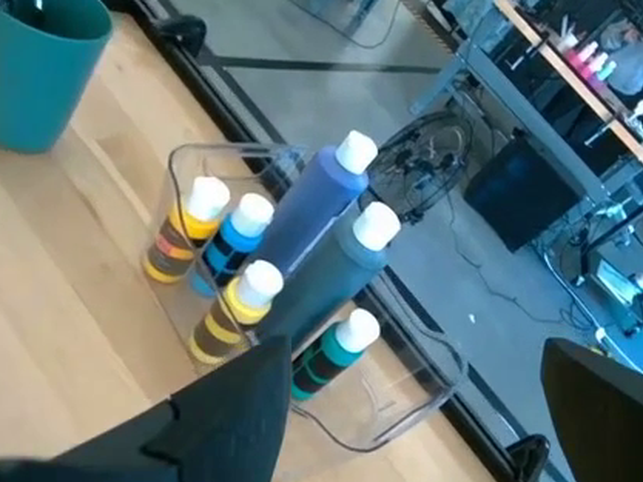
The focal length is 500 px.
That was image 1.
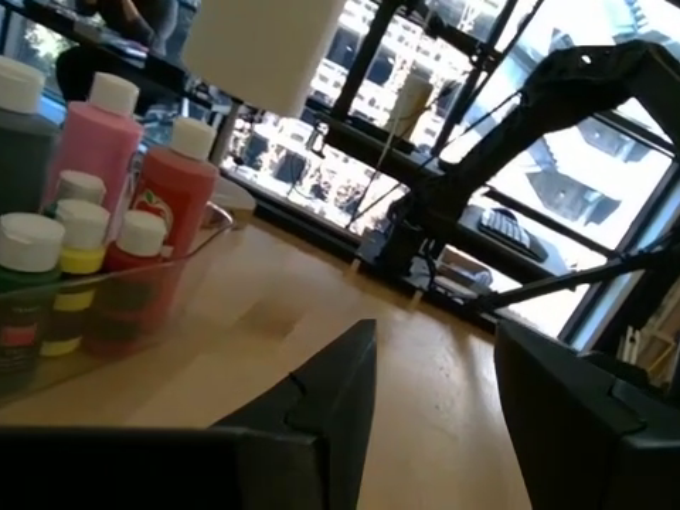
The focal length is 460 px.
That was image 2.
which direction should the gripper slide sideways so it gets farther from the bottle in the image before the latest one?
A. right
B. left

A.

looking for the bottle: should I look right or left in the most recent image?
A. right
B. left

B.

